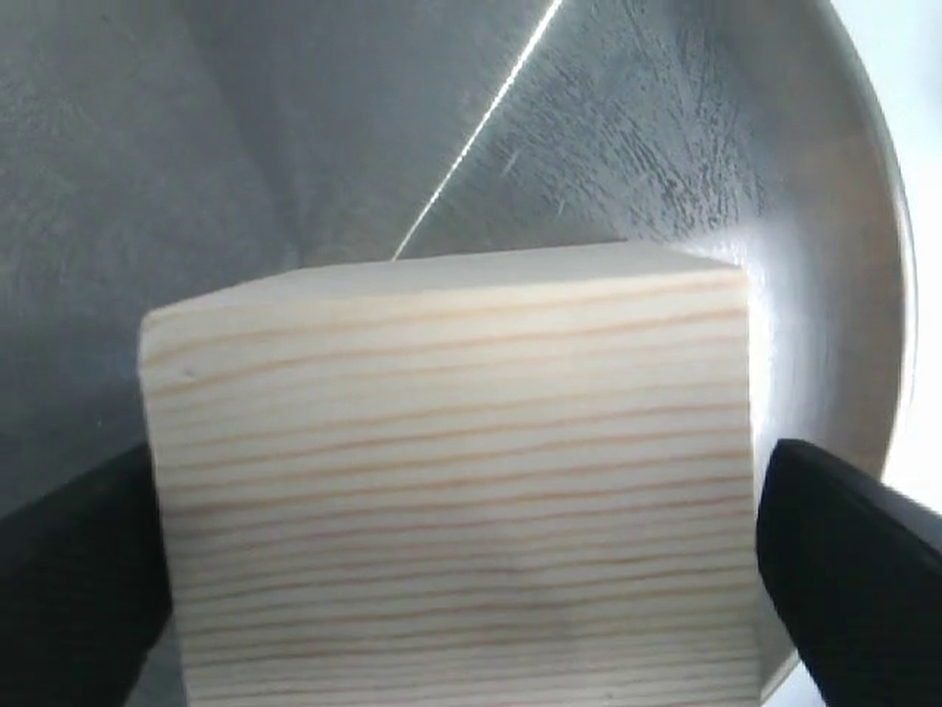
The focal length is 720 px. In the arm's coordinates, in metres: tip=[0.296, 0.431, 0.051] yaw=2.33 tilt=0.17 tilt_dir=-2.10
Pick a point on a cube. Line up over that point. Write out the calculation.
Cube: pixel (458, 503)
Spot straight below the gripper: (479, 527)
Gap right in the picture ≈ -0.003 m
Gap up in the picture ≈ 0.018 m
Picture right, in the arm's axes = (cos(yaw), sin(yaw)) = (cos(2.33), sin(2.33)) = (-0.688, 0.725)
Picture up, in the arm's axes = (-sin(yaw), cos(yaw)) = (-0.725, -0.688)
Move = gap right * picture right + gap up * picture up = -0.003 * (-0.688, 0.725) + 0.018 * (-0.725, -0.688) = (-0.011, -0.015) m
Goal = tip + move = (0.296, 0.431) + (-0.011, -0.015) = (0.285, 0.416) m
Length of the move = sqrt((-0.011)^2 + (-0.015)^2) = 0.019 m
Already lined up (within 0.02 m)? 0.019 < 0.02, so yes
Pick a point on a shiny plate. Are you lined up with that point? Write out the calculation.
Shiny plate: pixel (222, 148)
Spot straight below the gripper: (479, 527)
Gap right in the picture ≈ -0.062 m
Gap up in the picture ≈ 0.063 m
Picture right, in the arm's axes = (cos(yaw), sin(yaw)) = (cos(2.33), sin(2.33)) = (-0.688, 0.725)
Picture up, in the arm's axes = (-sin(yaw), cos(yaw)) = (-0.725, -0.688)
Move = gap right * picture right + gap up * picture up = -0.062 * (-0.688, 0.725) + 0.063 * (-0.725, -0.688) = (-0.003, -0.088) m
Goal = tip + move = (0.296, 0.431) + (-0.003, -0.088) = (0.293, 0.343) m
Length of the move = sqrt((-0.003)^2 + (-0.088)^2) = 0.088 m
Lined up (within 0.02 m)? 0.088 >= 0.02, so no
